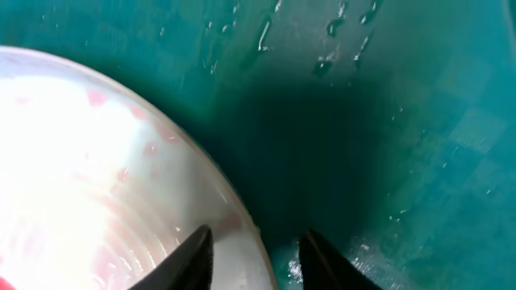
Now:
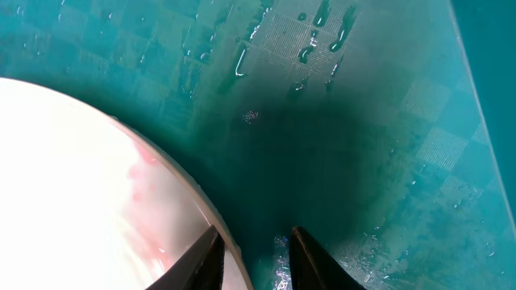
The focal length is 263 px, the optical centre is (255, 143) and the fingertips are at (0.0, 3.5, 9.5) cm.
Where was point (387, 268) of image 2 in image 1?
[410, 254]
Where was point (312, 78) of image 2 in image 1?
[340, 53]
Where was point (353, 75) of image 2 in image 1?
[384, 49]
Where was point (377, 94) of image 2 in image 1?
[410, 71]
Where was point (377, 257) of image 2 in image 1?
[401, 242]
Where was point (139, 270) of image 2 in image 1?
[155, 246]
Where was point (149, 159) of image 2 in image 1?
[167, 136]
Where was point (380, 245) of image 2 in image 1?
[405, 229]
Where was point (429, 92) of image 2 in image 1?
[468, 69]
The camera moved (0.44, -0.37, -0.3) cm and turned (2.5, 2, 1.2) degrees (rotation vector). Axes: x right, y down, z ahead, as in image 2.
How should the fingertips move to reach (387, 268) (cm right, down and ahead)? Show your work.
Same point in image 1: (410, 254)
Lens distortion: small
With the camera's turn undone = (410, 254) rotated by (-2.5, -2, -1.2) degrees = (403, 262)
Disparity in x = 403 − 387 = 16 px
Pixels from centre = 403 − 255 = 148 px
Depth = (focal length × move right − pixels from centre × move ahead) / disparity = (263 × 0.44 − 148 × (-0.3)) / 16 = (115.72 − (-44.4)) / 16 = 160.12 / 16 = 10.0 cm
Right of the camera = (x − centre x) × depth / focal length = (387 − 255) × 10.0 / 263 = 5.0 cm
Down from the camera = (y − centre y) × depth / focal length = (268 − 143) × 10.0 / 263 = 4.8 cm
From the fingertips = (right, down, depth) − fingertips = (5.0, 4.8, 10.0) − (0.0, 3.5, 9.5) = (5.0, 1.3, 0.5) cm
Between the fingers? no
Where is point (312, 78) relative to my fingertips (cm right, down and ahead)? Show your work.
Same point in image 1: (340, 53)
Lens distortion: small
With the camera's turn undone = (340, 53) rotated by (-2.5, -2, -1.2) degrees = (327, 65)
Disparity in x = 327 − 312 = 15 px
Pixels from centre = 327 − 255 = 72 px
Depth = (focal length × move right − pixels from centre × move ahead) / disparity = (263 × 0.44 − 72 × (-0.3)) / 15 = (115.72 − (-21.6)) / 15 = 137.32 / 15 = 9.2 cm
Right of the camera = (x − centre x) × depth / focal length = (312 − 255) × 9.2 / 263 = 2.0 cm
Down from the camera = (y − centre y) × depth / focal length = (78 − 143) × 9.2 / 263 = -2.3 cm
From the fingertips = (right, down, depth) − fingertips = (2.0, -2.3, 9.2) − (0.0, 3.5, 9.5) = (2.0, -5.8, -0.3) cm
Between the fingers? no
